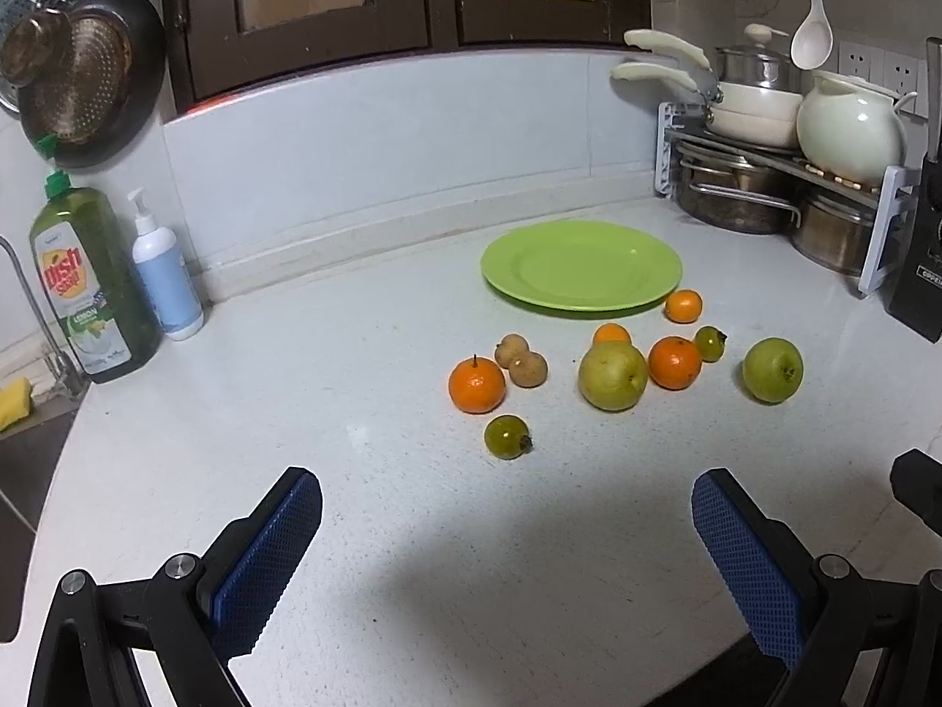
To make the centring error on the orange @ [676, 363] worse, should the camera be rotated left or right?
Left

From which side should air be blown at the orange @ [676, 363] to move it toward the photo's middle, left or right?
Right

